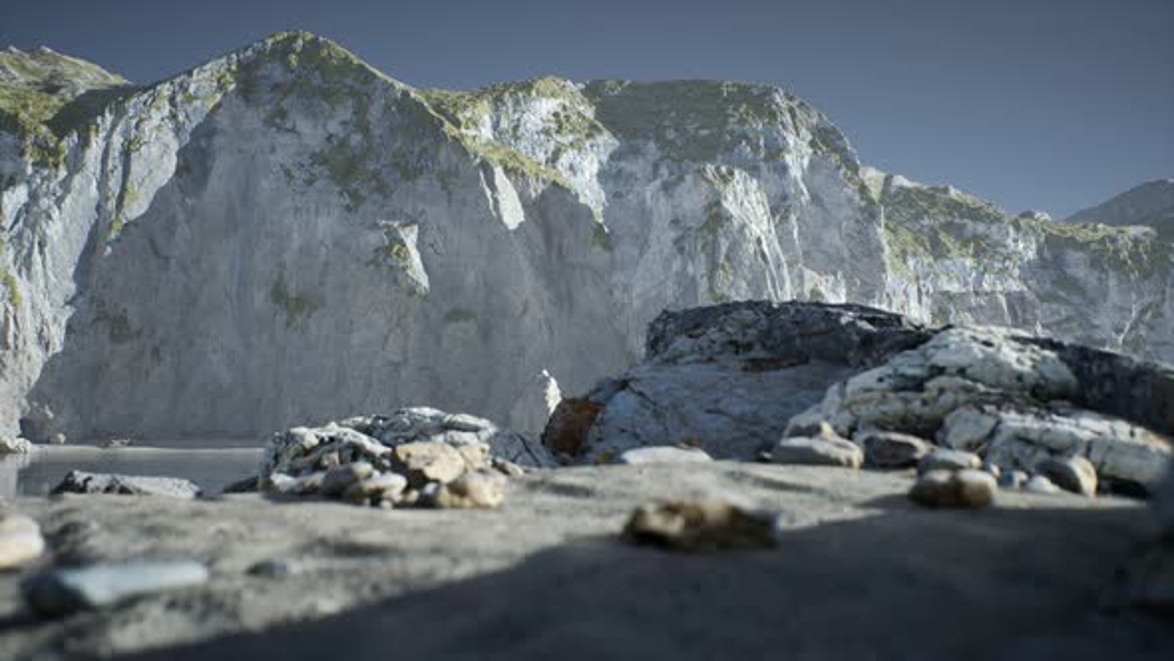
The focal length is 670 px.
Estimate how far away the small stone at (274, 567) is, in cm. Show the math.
Opposite edges: (247, 567), (302, 567)
Actual size ≈ 21.7 cm
Size in pixels = 302 − 247 = 55 px
Depth = focal length × actual size / size in pixels = 670 × 21.7 / 55 = 264.3 cm
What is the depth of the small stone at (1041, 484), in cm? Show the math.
Opposite edges: (1025, 485), (1061, 489)
Actual size ≈ 24.3 cm
Size in pixels = √((1061 − 1025)² + (489 − 485)²) = 36 px
Depth = focal length × actual size / size in pixels = 670 × 24.3 / 36 = 452.2 cm
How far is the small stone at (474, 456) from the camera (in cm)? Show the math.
Opposite edges: (456, 450), (489, 450)
Actual size ≈ 28.9 cm
Size in pixels = 489 − 456 = 33 px
Depth = focal length × actual size / size in pixels = 670 × 28.9 / 33 = 586.8 cm
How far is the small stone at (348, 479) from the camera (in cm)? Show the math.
Opposite edges: (321, 494), (365, 462)
Actual size ≈ 38.9 cm
Size in pixels = √((365 − 321)² + (494 − 462)²) = 54 px
Depth = focal length × actual size / size in pixels = 670 × 38.9 / 54 = 482.6 cm
